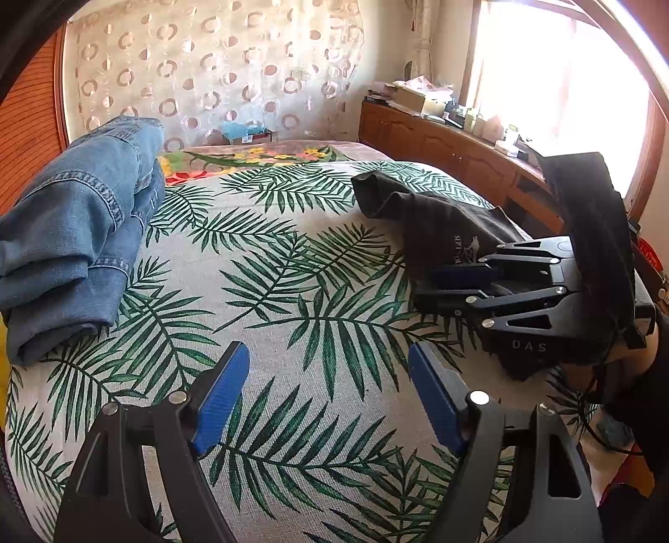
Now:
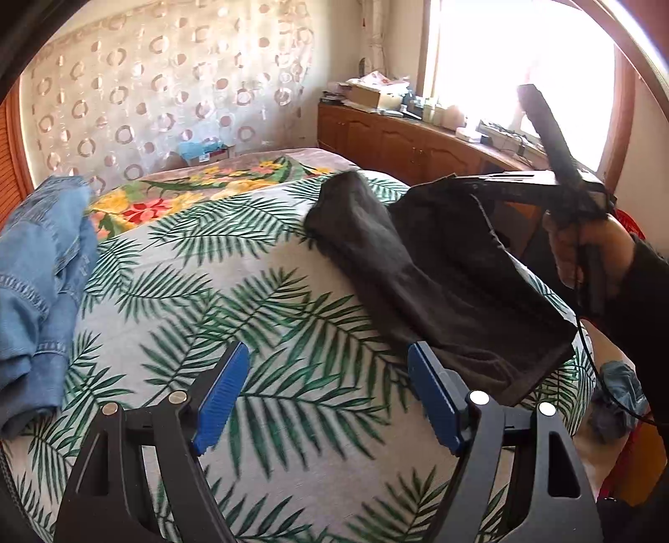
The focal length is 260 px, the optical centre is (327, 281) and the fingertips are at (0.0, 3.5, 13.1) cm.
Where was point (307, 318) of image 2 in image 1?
[389, 265]
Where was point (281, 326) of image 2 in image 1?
[368, 267]
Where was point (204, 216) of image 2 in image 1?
[278, 176]
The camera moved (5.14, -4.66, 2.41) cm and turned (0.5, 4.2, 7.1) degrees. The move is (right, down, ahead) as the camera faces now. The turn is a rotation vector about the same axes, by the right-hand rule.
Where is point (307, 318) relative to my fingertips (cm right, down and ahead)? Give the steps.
Match in image 1: (389, 265)
Lens distortion: small
Without the rotation = (389, 265) rotated by (-0.5, -4.2, -7.1) degrees = (367, 261)
Shift in x = 367 - 307 = 60 px
Pixels from centre = 367 - 327 = 40 px
Depth = (focal length · move right - pixels from centre · move ahead) / shift = (260 · 5.14 - 40 · 2.41) / 60 = (1336.4 - 96.4) / 60 = 1240 / 60 = 20.7 cm
Right of the camera = (x - centre x) · depth / focal length = (307 - 327) · 20.7 / 260 = -1.6 cm
Down from the camera = (y - centre y) · depth / focal length = (318 - 281) · 20.7 / 260 = 2.9 cm
Offset = (right, down, depth) - fingertips = (-1.6, 2.9, 20.7) - (0.0, 3.5, 13.1) = (-1.6, -0.6, 7.6) cm
Between the fingers? no
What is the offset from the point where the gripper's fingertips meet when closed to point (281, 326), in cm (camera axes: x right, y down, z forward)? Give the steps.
Match in image 1: (368, 267)
Lens distortion: small
Without the rotation = (368, 267) rotated by (-0.5, -4.2, -7.1) degrees = (347, 266)
Shift in x = 347 - 281 = 66 px
Pixels from centre = 347 - 327 = 20 px
Depth = (focal length · move right - pixels from centre · move ahead) / shift = (260 · 5.14 - 20 · 2.41) / 66 = (1336.4 - 48.2) / 66 = 1288.2 / 66 = 19.5 cm
Right of the camera = (x - centre x) · depth / focal length = (281 - 327) · 19.5 / 260 = -3.5 cm
Down from the camera = (y - centre y) · depth / focal length = (326 - 281) · 19.5 / 260 = 3.4 cm
Offset = (right, down, depth) - fingertips = (-3.5, 3.4, 19.5) - (0.0, 3.5, 13.1) = (-3.5, -0.1, 6.4) cm
Between the fingers? no
